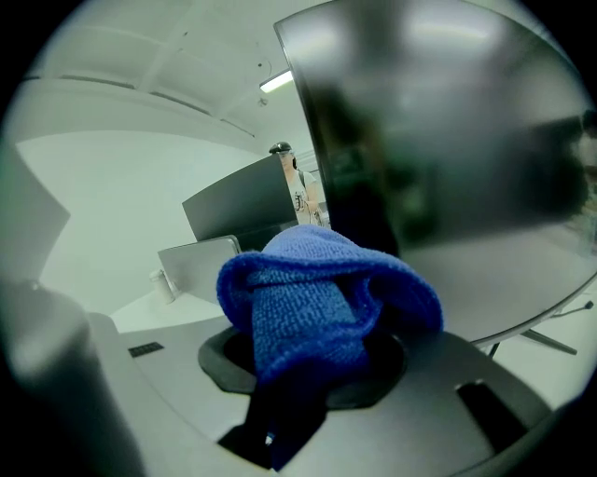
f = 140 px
* **the surface at (181, 238) observed depth:** 4.8 feet
* **the surface at (267, 136) depth from viewpoint:** 10.2 feet
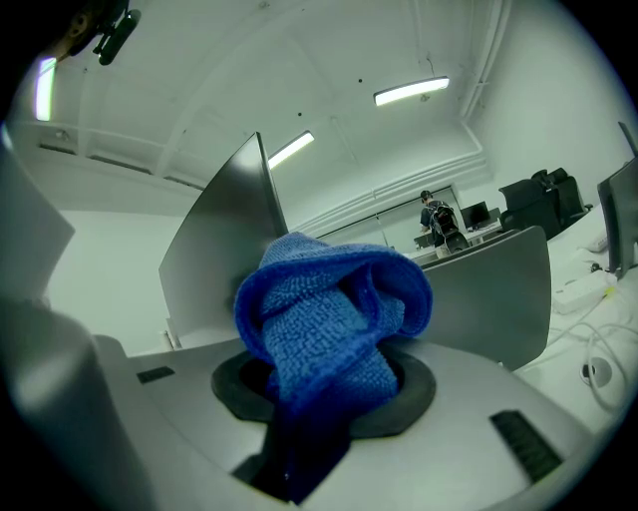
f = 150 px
* **the surface at (191, 164) observed depth:** 6.7 feet
* **the surface at (352, 131) depth from viewpoint:** 7.8 feet
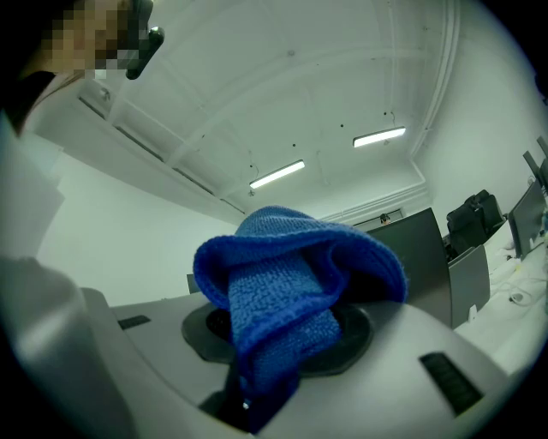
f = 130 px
* **the surface at (238, 180) observed depth:** 10.1 feet
* **the surface at (332, 187) depth from viewpoint:** 10.8 feet
